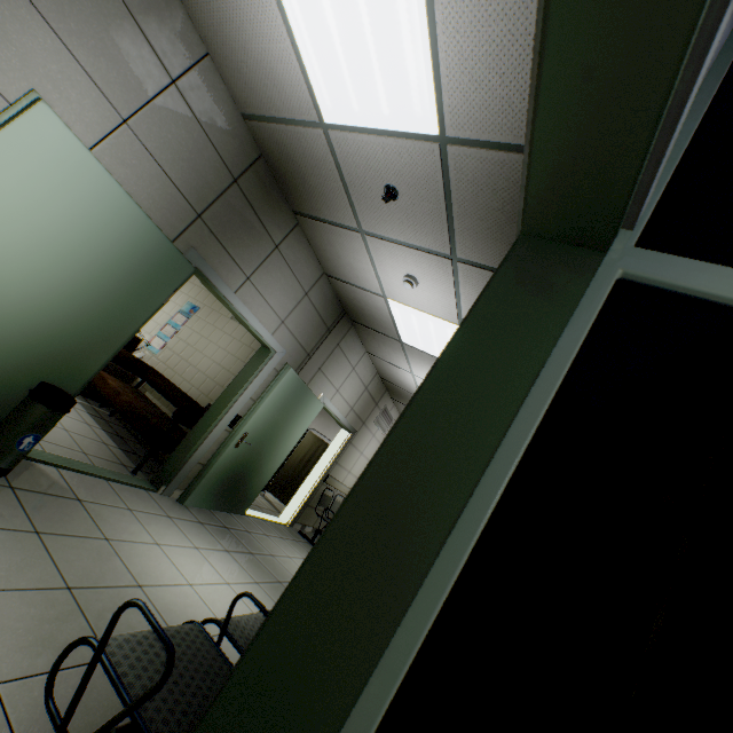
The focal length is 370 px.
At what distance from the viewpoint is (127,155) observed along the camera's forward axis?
2.68m

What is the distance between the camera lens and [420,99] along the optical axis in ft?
6.91

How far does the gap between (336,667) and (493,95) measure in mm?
2364

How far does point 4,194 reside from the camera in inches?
83.4

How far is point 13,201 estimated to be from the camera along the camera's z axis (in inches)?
85.0

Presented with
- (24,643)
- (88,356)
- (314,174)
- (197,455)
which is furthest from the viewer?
(197,455)

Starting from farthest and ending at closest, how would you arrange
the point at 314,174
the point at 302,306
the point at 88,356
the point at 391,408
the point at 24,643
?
the point at 391,408 > the point at 302,306 > the point at 314,174 > the point at 88,356 > the point at 24,643

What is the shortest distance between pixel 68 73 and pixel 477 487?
10.9 feet

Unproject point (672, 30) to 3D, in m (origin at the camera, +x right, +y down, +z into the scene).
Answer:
(0.41, -0.45, 0.49)

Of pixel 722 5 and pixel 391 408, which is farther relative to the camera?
pixel 391 408

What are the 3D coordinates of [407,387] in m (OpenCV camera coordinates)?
(0.76, 0.40, 6.87)

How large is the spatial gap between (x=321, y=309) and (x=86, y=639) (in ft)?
14.0

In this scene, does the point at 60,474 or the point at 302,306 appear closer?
the point at 60,474

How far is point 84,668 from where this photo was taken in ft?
5.45

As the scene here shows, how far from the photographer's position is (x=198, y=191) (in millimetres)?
3182

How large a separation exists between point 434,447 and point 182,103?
11.2 feet

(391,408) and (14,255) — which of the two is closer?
(14,255)

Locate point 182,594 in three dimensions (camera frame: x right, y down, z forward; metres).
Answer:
(-1.34, 1.67, 2.68)

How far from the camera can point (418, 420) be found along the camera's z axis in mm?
744

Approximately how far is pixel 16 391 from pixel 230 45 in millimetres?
2901

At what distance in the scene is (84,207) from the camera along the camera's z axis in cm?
245

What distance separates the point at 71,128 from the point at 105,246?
73cm

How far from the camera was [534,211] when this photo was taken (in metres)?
0.83
